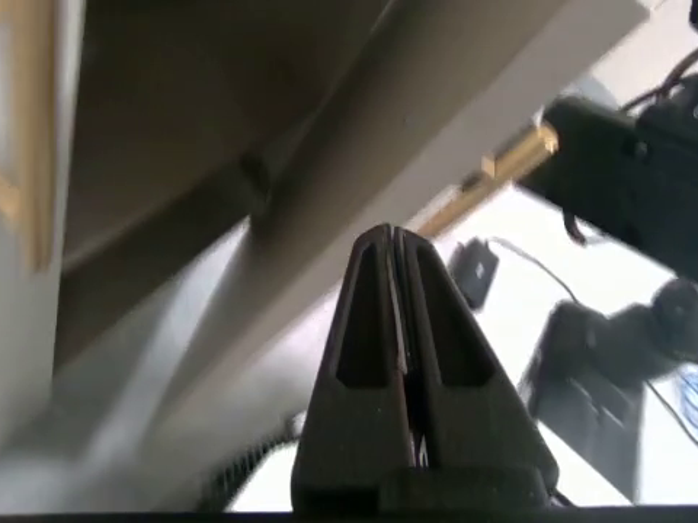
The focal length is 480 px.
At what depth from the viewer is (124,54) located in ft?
1.362

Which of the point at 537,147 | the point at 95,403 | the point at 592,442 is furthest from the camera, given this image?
the point at 95,403

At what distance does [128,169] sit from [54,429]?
436mm

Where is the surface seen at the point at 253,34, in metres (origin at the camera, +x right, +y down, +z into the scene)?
(-0.105, -0.251, 0.525)

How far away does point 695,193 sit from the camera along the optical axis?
0.692 ft

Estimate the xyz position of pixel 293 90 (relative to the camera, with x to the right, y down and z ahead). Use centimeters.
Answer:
(-6.2, -18.8, 52.4)

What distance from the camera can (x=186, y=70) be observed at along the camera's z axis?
44.9 centimetres

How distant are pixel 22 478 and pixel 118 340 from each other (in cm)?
20.6

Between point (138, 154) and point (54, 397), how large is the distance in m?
0.434

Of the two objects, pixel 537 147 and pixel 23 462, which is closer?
pixel 537 147

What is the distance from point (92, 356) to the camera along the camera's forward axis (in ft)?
2.237

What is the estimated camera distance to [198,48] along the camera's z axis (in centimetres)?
47.0

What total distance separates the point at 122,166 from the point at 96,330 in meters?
0.254

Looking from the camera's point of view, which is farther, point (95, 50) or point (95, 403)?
point (95, 403)

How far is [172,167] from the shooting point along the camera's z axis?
39.3 centimetres

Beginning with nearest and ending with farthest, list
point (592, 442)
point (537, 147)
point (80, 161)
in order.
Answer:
point (537, 147) → point (80, 161) → point (592, 442)

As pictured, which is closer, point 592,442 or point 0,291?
point 0,291

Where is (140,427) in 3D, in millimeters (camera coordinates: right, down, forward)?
(-298, 238, 675)

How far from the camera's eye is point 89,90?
0.381 metres

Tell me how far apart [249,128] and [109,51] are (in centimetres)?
13.1

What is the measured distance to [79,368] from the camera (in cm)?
66.8

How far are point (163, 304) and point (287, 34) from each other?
0.467 metres

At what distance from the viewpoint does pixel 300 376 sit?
2.831 feet
